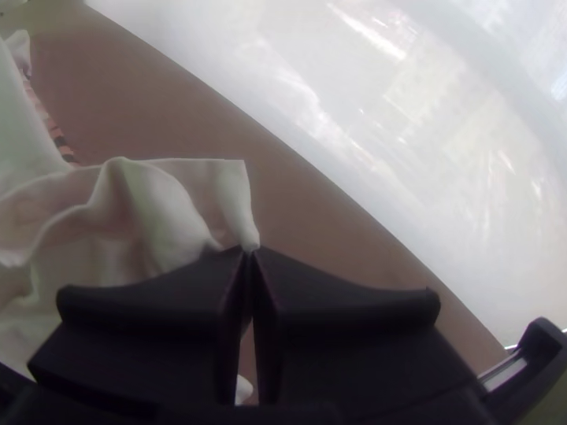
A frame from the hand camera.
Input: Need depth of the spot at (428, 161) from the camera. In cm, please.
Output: ~40.2 cm
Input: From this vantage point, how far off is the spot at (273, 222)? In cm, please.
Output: ~22.6 cm
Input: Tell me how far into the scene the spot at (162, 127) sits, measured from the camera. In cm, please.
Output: ~23.1 cm
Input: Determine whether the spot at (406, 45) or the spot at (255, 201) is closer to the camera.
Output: The spot at (255, 201)
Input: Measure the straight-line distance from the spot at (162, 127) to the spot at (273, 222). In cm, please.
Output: ~13.9 cm
